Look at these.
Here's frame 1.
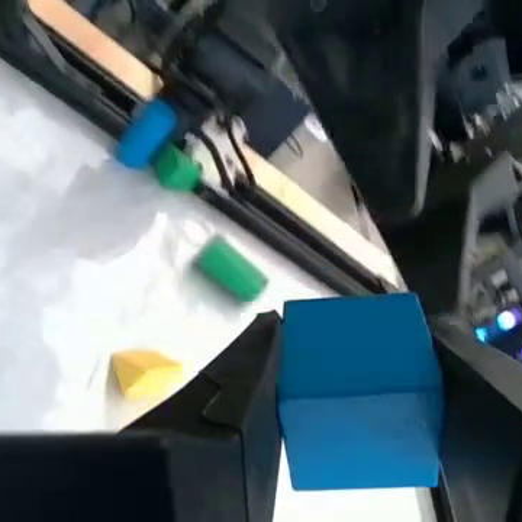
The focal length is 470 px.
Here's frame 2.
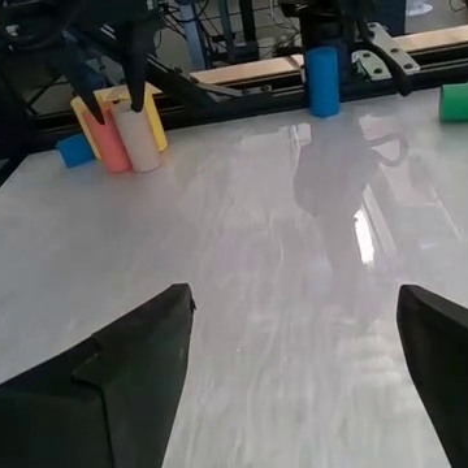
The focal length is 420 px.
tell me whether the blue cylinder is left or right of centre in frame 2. right
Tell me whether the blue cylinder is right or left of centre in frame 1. left
